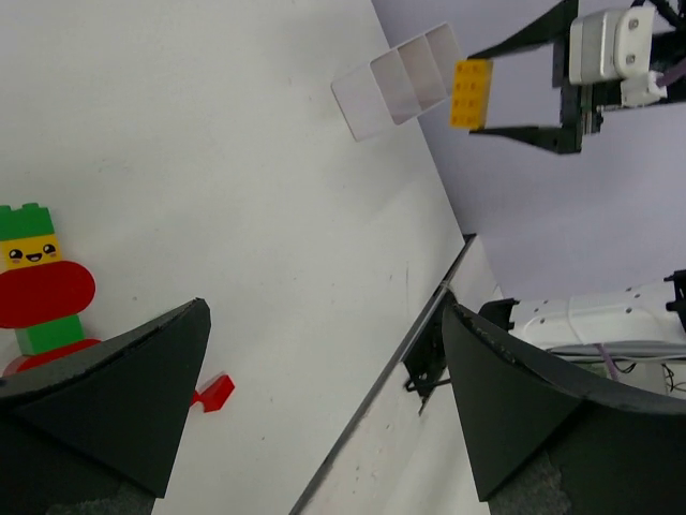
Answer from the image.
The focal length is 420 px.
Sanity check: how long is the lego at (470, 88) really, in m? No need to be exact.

approx. 0.06 m

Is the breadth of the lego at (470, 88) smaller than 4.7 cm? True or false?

true

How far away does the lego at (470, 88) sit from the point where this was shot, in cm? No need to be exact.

approx. 42 cm

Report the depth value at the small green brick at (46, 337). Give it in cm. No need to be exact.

approx. 28 cm

